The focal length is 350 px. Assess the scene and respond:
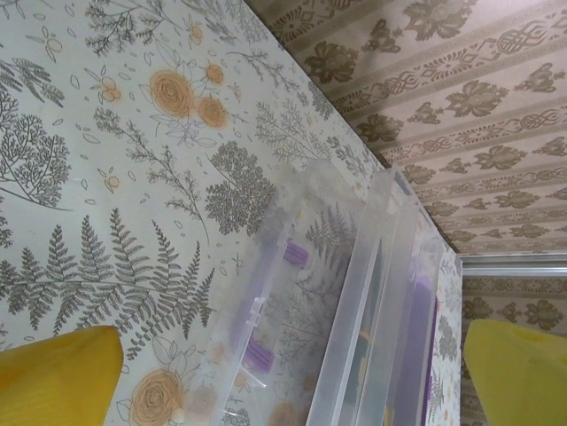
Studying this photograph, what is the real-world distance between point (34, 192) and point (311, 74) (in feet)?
1.208

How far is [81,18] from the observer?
239 millimetres

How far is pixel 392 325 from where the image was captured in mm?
287

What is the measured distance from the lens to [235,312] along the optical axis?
1.027ft

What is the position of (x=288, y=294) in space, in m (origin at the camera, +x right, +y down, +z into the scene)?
(0.002, 0.086, 0.369)

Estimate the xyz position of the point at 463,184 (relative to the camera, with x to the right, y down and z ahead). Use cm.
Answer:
(32.3, -5.4, 62.6)

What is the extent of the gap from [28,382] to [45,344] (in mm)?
17

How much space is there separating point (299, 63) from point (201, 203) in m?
0.265

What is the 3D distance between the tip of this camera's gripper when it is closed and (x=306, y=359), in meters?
0.314

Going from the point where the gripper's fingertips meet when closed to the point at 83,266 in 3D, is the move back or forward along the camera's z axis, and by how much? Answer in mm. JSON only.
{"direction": "forward", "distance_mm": 129}

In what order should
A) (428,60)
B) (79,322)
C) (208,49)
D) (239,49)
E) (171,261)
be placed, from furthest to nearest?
(428,60) > (239,49) > (208,49) > (171,261) > (79,322)

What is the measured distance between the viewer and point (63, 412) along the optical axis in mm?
72

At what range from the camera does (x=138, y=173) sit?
258mm

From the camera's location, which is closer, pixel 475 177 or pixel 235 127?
pixel 235 127

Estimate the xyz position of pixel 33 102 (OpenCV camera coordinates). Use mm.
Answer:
(-157, -69, 212)

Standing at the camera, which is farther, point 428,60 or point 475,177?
point 475,177

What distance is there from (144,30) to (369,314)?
0.980ft

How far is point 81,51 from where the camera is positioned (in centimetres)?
23.6

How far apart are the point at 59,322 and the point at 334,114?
398 millimetres

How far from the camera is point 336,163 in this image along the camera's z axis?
470 millimetres

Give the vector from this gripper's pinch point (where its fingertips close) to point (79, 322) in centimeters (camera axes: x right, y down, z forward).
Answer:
(-13.4, 3.5, 12.4)

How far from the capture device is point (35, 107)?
0.212m

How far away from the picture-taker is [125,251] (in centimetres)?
24.5

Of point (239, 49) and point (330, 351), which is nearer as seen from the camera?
point (330, 351)

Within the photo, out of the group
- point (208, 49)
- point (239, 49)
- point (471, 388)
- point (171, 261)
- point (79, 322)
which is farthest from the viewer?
point (471, 388)

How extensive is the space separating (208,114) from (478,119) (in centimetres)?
38.3

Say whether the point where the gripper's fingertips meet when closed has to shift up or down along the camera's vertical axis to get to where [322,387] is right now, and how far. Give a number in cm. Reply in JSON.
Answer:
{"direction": "down", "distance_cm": 7.6}
